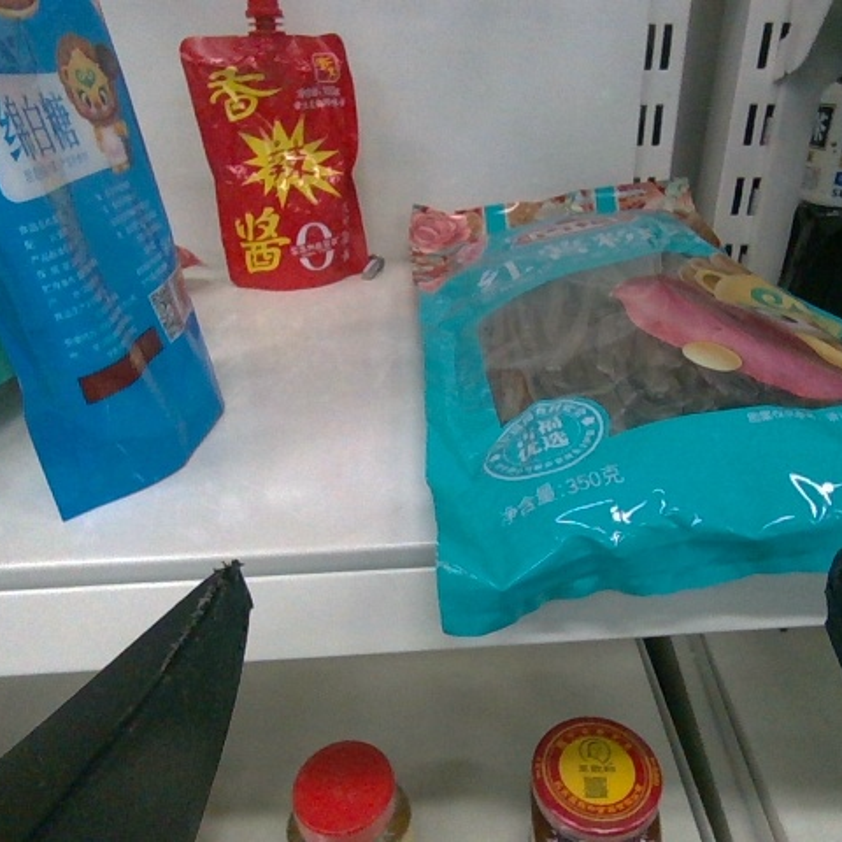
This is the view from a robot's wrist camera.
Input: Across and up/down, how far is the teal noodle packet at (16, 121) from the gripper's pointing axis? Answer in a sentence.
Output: Move 13.7 centimetres to the left and 4.7 centimetres up.
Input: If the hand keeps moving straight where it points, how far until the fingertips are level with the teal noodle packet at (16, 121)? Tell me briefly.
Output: Looks like 14.5 centimetres.
